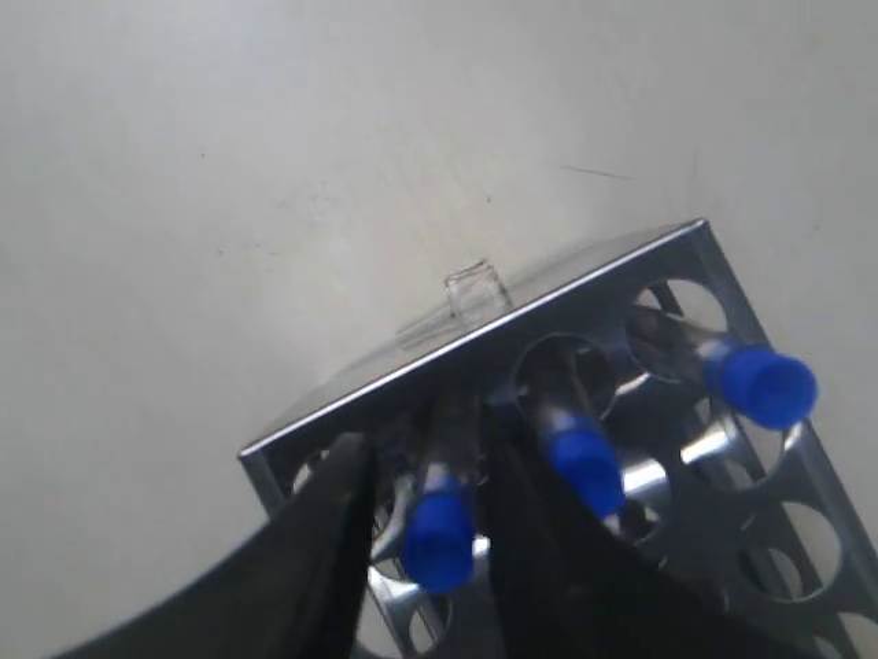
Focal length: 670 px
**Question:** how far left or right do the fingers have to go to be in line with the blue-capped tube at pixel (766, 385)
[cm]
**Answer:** Maybe 5.1 cm right.

